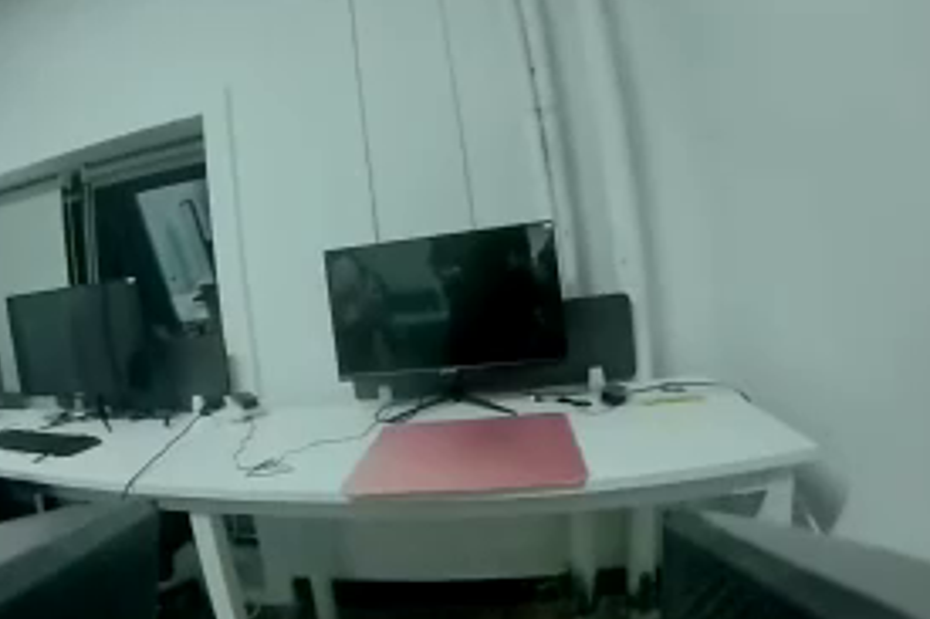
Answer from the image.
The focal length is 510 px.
I'm wondering how far the monitor seen at x=444, y=309 is from the desk mat seen at x=471, y=454. In centimetres, please. Digits only.
Answer: 43.4
Width across the monitor seen at x=444, y=309, please. In centimetres, please. Digits only.
Answer: 35.8
Camera distance of the monitor seen at x=444, y=309? In centimetres, please. Digits only.
Answer: 134.0
I want to know how far the desk mat seen at x=471, y=454 is from the camera. In centimetres, please. Digits only.
Answer: 100.5
Tell me how long the monitor seen at x=444, y=309 is, end to end. In centimetres, please. Digits only.
Answer: 60.9
